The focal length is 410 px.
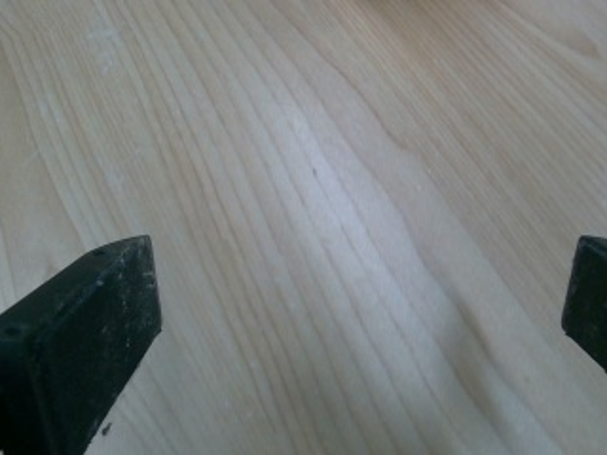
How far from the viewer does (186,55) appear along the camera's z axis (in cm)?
17.2

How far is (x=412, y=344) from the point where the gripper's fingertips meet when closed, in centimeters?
3.8

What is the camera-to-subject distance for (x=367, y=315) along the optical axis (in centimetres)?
13.1

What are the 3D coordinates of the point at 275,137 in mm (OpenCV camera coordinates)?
(-10, -34, 156)

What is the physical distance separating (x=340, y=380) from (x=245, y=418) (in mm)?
30

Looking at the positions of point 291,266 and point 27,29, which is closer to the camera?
point 291,266

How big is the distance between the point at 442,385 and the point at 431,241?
46mm

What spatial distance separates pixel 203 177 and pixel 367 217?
0.061 metres

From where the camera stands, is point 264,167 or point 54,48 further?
point 54,48

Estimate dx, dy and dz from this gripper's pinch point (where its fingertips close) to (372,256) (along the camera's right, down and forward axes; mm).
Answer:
(8, 3, 26)

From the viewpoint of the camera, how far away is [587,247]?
7.7 cm

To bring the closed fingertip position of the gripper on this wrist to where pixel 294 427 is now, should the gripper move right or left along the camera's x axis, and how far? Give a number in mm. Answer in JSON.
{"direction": "left", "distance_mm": 18}

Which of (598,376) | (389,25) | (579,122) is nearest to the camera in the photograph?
(598,376)

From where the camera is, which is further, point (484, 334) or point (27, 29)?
point (27, 29)

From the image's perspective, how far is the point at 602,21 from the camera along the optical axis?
167 mm

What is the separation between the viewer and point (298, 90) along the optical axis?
163mm

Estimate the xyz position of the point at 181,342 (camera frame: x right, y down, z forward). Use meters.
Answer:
(-0.038, 0.036, 0.132)

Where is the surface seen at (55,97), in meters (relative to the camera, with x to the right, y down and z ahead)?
(-0.098, -0.052, 0.168)

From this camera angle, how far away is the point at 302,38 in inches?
6.77

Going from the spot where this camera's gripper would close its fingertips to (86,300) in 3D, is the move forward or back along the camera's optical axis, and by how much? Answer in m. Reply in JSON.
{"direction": "back", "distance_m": 0.044}

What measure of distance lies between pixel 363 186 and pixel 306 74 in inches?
2.14

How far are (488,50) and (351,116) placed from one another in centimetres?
6.6

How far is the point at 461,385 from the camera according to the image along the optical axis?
0.398 feet

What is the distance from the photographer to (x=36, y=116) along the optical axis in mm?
166

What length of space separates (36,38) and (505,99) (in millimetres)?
195

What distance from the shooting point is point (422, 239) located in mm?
138

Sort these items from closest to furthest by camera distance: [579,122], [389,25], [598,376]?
[598,376] < [579,122] < [389,25]
